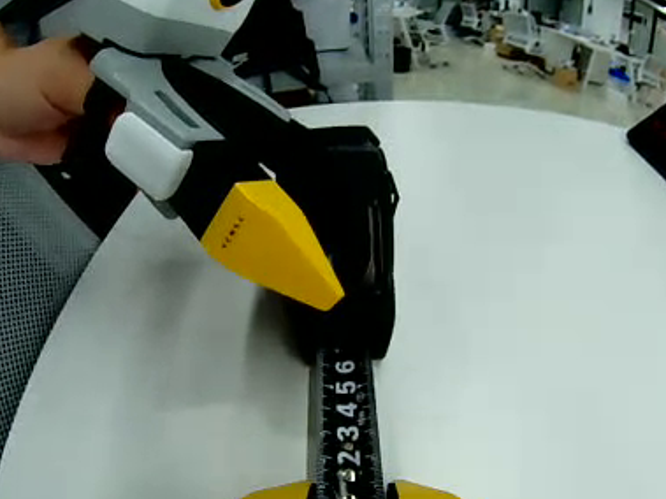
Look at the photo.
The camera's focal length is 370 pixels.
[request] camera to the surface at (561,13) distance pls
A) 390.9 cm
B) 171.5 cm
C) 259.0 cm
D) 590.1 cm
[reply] A) 390.9 cm
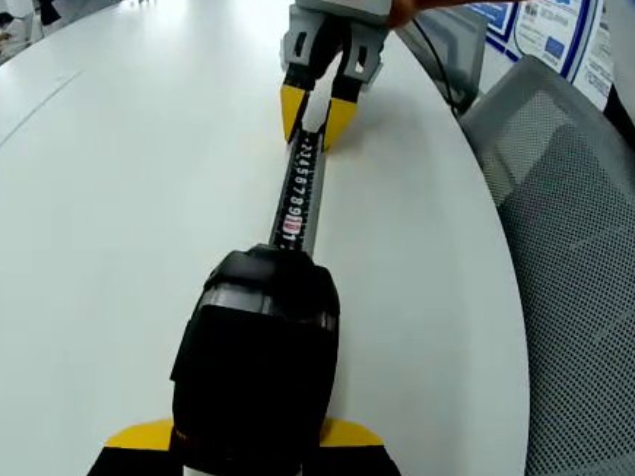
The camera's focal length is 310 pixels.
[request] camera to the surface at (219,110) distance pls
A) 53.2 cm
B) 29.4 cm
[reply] B) 29.4 cm
